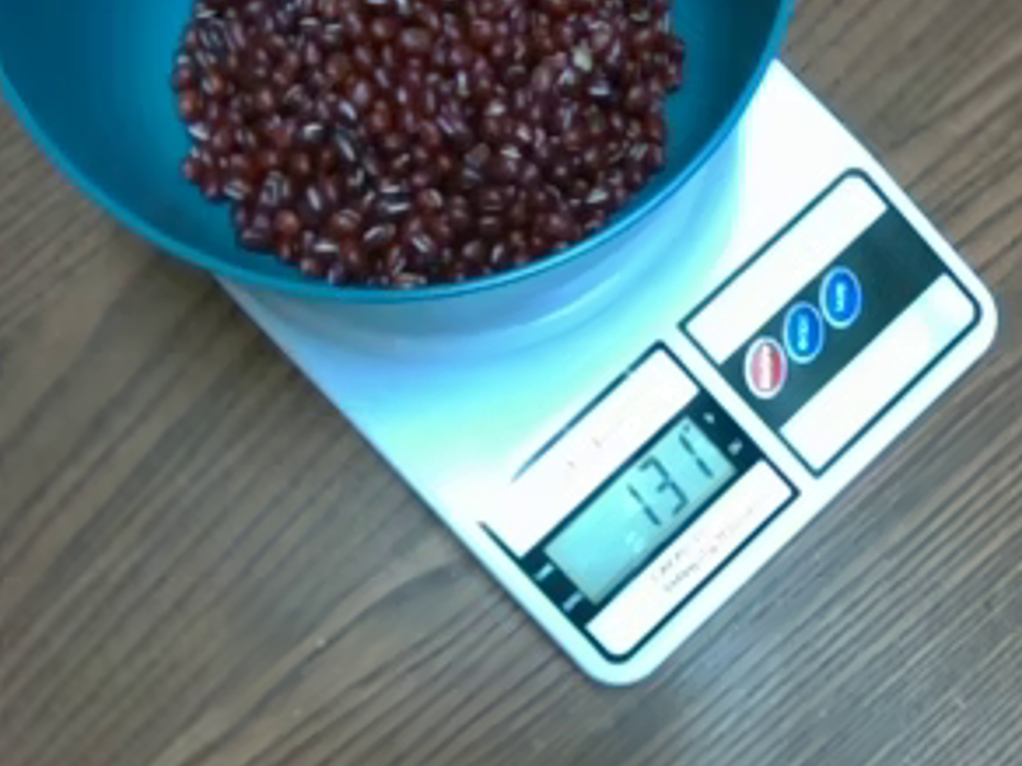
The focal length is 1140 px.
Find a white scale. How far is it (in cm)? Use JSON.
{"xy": [624, 410], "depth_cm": 29.8}
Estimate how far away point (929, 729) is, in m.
0.315
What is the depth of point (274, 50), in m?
0.271
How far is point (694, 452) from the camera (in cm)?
30.1
